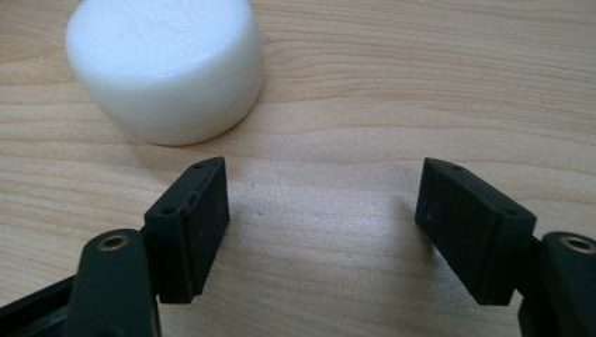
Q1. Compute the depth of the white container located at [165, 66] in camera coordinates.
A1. It's about 9.1 cm away.

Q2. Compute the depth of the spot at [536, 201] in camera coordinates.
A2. It's about 11.0 cm away.

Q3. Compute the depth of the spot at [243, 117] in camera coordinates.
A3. It's about 12.0 cm away.

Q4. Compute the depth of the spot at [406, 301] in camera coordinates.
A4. It's about 9.4 cm away.

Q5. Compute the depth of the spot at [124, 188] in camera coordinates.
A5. It's about 11.1 cm away.

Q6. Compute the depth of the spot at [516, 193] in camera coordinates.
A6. It's about 11.1 cm away.

